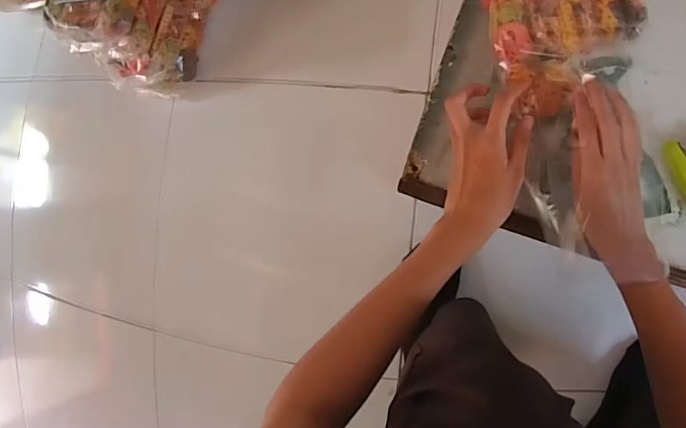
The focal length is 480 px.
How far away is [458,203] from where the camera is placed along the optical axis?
0.388m

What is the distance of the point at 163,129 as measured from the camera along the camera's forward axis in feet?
4.979

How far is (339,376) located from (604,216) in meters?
0.251

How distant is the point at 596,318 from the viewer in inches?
22.41

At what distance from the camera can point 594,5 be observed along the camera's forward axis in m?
0.371

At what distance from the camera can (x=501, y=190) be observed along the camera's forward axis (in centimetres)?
38.2

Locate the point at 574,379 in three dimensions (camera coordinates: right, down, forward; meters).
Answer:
(0.313, 0.241, 0.581)

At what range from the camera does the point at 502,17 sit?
39.6 centimetres

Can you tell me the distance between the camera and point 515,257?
0.587 meters

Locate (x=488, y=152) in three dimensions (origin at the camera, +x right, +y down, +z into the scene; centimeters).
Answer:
(12.3, -5.2, 38.8)

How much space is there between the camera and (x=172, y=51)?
0.626 m

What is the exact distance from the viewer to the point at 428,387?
0.278 m

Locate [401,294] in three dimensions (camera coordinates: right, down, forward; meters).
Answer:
(0.044, 0.062, 0.359)
